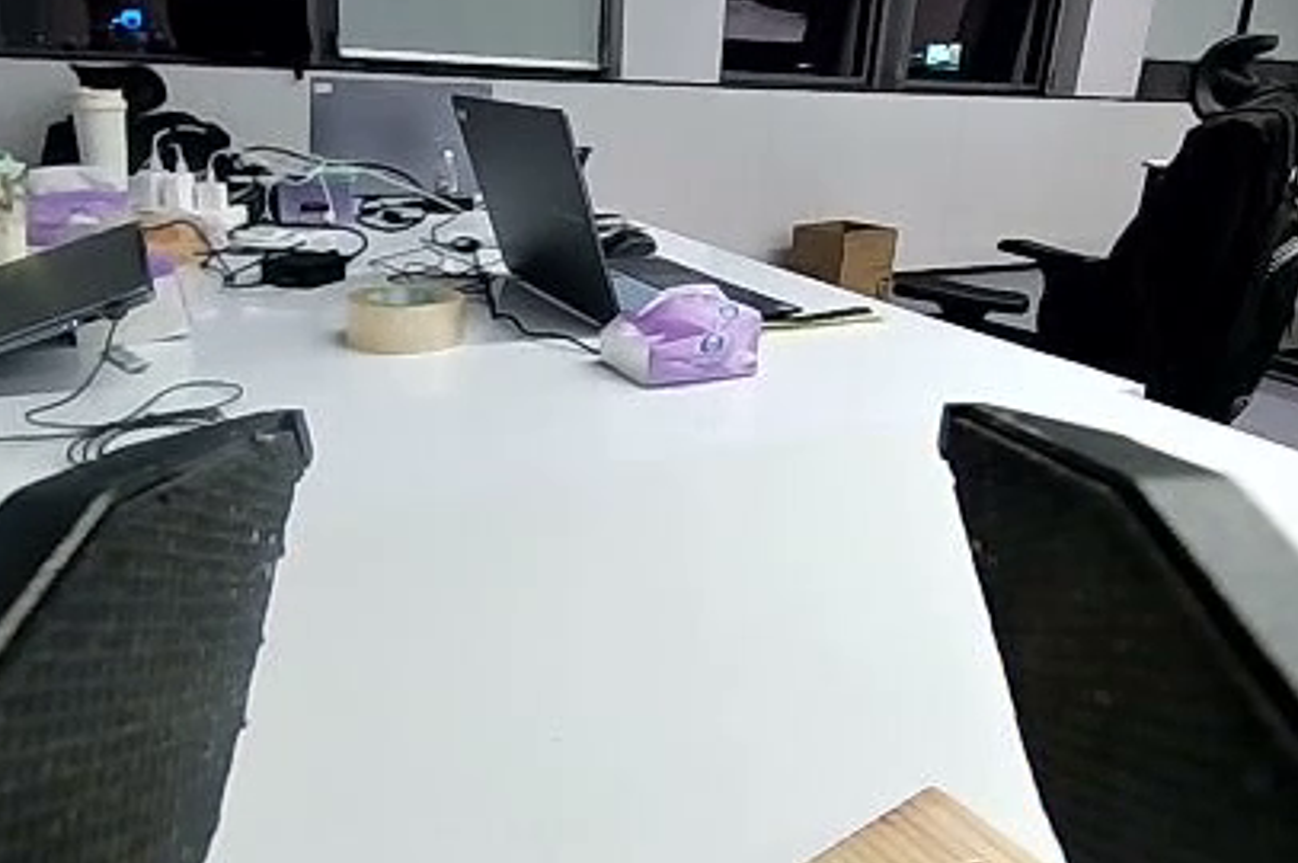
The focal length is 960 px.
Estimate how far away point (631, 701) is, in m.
0.42
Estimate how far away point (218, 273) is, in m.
1.14
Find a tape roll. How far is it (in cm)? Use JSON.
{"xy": [404, 318], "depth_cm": 88.7}
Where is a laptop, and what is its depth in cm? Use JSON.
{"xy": [538, 209], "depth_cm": 104.0}
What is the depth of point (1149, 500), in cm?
6.8
